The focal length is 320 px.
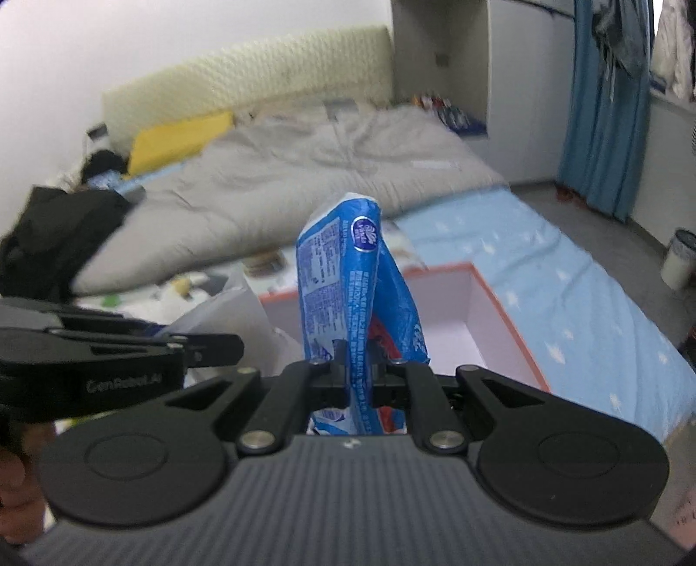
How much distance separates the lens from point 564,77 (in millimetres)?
1497

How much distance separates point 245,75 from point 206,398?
6.484ft

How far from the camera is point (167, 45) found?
1.350m

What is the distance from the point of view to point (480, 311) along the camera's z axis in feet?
1.423

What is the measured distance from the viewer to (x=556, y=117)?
1684 millimetres

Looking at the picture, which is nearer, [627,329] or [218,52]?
[627,329]

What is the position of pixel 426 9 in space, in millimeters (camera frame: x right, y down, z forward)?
(456, -1629, 1502)

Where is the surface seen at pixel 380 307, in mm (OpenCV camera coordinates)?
(13, 18, 153)

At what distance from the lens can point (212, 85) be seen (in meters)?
1.542

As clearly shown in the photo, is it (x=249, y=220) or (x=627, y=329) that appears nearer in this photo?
(x=627, y=329)

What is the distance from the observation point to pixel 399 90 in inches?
71.72

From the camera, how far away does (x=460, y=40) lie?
154.5 centimetres

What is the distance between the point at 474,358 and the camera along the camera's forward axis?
44.2 centimetres

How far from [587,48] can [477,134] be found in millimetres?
1080

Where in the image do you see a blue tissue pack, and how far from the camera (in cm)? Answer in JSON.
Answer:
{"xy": [348, 296], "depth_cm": 14.1}

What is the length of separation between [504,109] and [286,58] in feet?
4.287

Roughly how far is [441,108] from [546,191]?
0.998 metres

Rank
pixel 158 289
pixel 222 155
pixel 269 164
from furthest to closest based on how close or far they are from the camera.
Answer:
pixel 222 155 > pixel 269 164 > pixel 158 289
